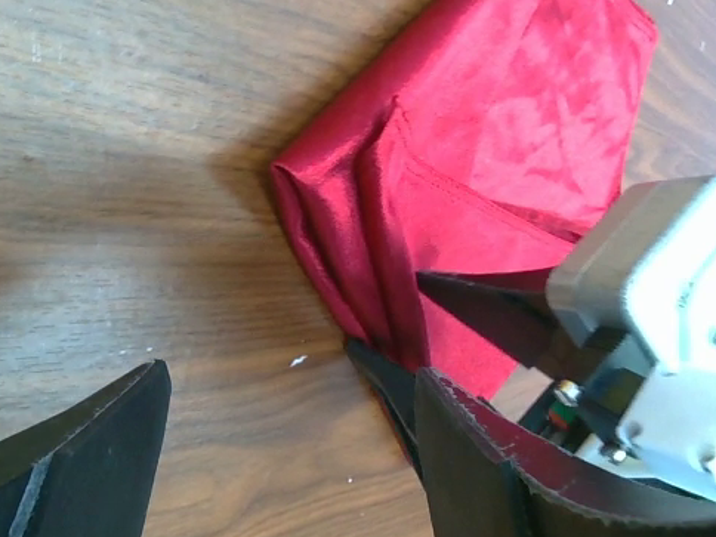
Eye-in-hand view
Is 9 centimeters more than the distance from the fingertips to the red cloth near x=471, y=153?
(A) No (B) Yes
A
